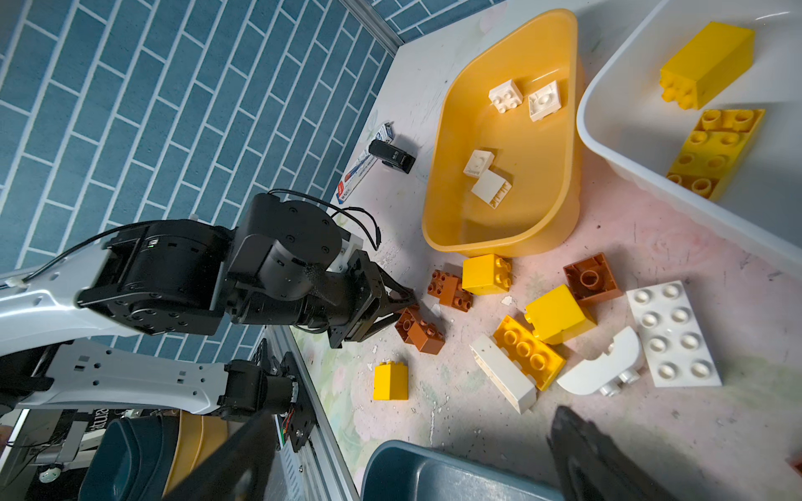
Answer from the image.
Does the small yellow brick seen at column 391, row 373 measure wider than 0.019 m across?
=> yes
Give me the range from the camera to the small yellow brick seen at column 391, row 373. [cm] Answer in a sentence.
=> In this image, the depth of the small yellow brick seen at column 391, row 373 is roughly 35.3 cm.
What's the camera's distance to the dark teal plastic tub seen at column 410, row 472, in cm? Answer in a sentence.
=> The camera sees the dark teal plastic tub seen at column 410, row 472 at a depth of 30.5 cm.
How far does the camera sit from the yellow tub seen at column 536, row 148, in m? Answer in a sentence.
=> The distance between the lens and the yellow tub seen at column 536, row 148 is 0.329 m.
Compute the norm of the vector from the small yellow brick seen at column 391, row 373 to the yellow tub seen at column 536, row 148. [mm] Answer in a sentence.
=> The small yellow brick seen at column 391, row 373 and the yellow tub seen at column 536, row 148 are 306 mm apart.
